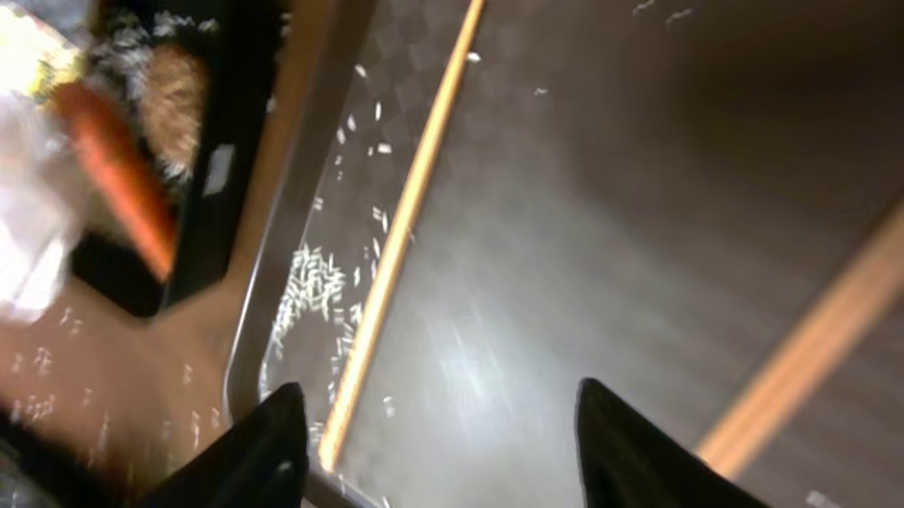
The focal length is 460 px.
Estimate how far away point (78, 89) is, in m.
0.249
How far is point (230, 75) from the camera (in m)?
0.206
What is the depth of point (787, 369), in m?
0.167
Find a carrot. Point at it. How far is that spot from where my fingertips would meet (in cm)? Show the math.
Where the fingertips would meet: pixel (446, 420), depth ≈ 9.5 cm
Carrot: pixel (115, 164), depth ≈ 24.8 cm
Forward = object depth - fingertip depth = 24.8 - 9.5 = 15.3 cm
Right of the fingertips ≈ -18.1 cm
Down from the fingertips ≈ -8.2 cm
Distance = √(forward² + right² + down²) = √(15.3² + (-18.1)² + (-8.2)²) = 25.1 cm
